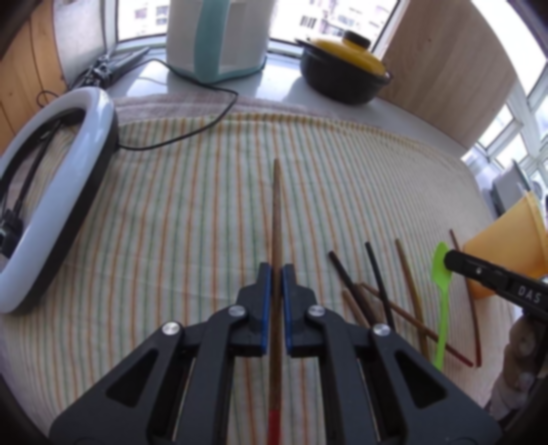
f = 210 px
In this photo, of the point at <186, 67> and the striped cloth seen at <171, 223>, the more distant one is the point at <186, 67>.
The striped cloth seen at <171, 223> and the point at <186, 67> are 23 cm apart.
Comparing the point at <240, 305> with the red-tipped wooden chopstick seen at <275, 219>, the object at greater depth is the red-tipped wooden chopstick seen at <275, 219>.
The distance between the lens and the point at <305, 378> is 11 cm.
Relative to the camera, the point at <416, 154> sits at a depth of 29 cm.
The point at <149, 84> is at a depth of 22 cm.
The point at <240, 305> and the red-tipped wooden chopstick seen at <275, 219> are 8 cm apart.
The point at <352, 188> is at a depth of 20 cm.
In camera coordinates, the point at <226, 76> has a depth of 24 cm.
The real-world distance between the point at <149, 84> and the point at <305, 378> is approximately 38 cm.
